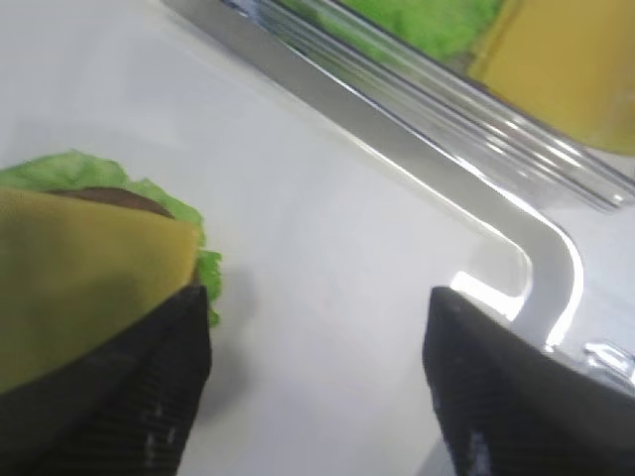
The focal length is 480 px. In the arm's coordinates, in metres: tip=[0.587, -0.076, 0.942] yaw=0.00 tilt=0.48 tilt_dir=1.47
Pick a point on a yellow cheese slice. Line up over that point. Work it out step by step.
Yellow cheese slice: at (86, 267)
Spot straight below the gripper: (305, 299)
Offset right in the image ≈ -0.081 m
Offset up in the image ≈ 0.014 m
Image right, in the arm's axes = (cos(yaw), sin(yaw)) = (cos(0.00), sin(0.00)) = (1.000, 0.000)
Image up, in the arm's axes = (-sin(yaw), cos(yaw)) = (0.000, 1.000)
Move = offset right × image right + offset up × image up = -0.081 × (1.000, 0.000) + 0.014 × (0.000, 1.000) = (-0.081, 0.014) m
Target = tip + move = (0.587, -0.076) + (-0.081, 0.014) = (0.506, -0.062) m
Length of the move = √((-0.081)² + 0.014²) = 0.082 m
Lined up to begin with (within 0.02 m)? 0.082 ≥ 0.02, so no
